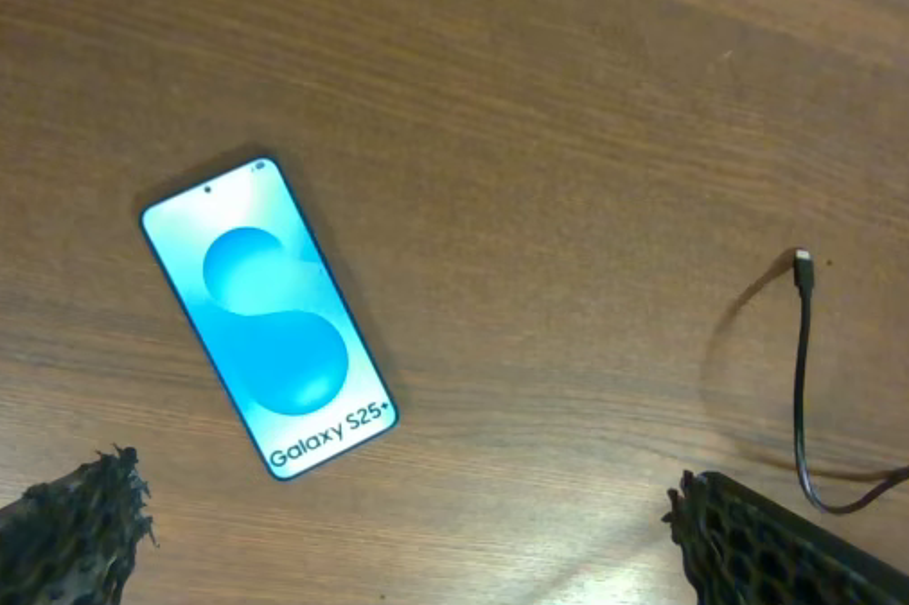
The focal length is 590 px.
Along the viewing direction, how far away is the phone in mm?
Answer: ~302 millimeters
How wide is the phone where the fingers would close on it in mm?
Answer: ~75 millimeters
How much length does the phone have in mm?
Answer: ~160 millimeters
